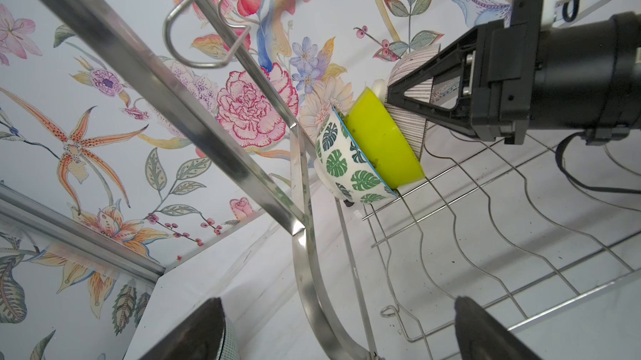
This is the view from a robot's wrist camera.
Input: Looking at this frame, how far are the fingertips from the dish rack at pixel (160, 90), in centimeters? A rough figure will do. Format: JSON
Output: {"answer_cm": 12}
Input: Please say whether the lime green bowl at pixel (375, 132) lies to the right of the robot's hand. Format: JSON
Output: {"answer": true}
